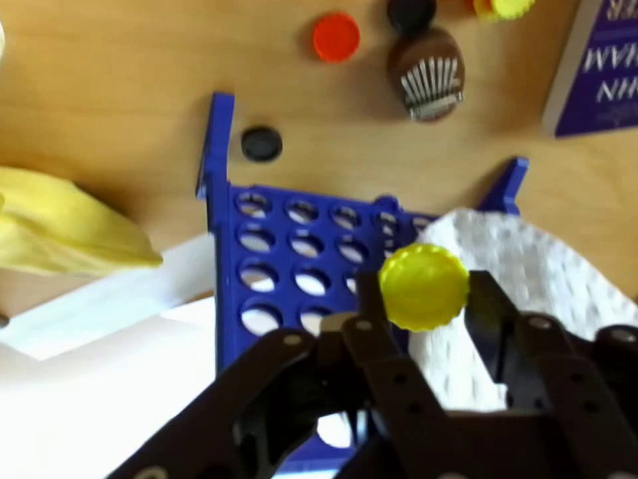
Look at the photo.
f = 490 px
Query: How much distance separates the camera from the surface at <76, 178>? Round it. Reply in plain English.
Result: The surface at <76, 178> is at a depth of 38 centimetres.
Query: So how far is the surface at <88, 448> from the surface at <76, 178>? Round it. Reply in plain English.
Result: As the crow flies, the surface at <88, 448> to the surface at <76, 178> is 54 centimetres.
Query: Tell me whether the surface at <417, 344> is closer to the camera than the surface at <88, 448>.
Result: yep
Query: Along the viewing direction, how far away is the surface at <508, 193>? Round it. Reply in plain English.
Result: The surface at <508, 193> lies at roughly 43 centimetres from the camera.
